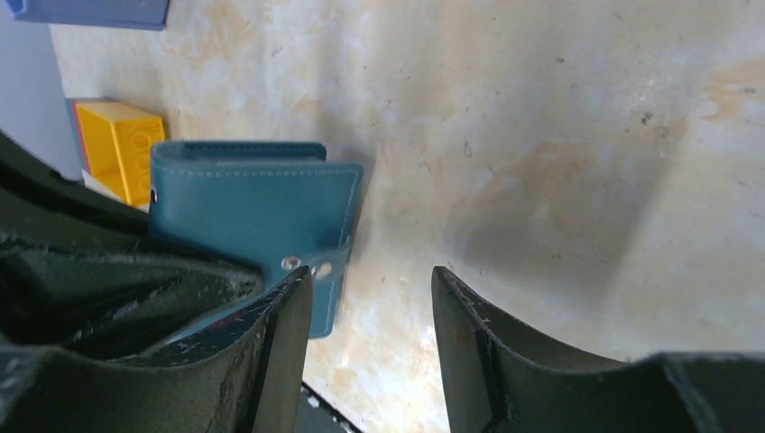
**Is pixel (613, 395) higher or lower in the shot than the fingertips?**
lower

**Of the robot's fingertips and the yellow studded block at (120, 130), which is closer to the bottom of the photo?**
the robot's fingertips

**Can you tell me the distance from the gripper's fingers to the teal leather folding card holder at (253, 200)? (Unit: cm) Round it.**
5 centimeters

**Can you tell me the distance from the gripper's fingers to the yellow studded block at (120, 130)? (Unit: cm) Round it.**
23 centimeters

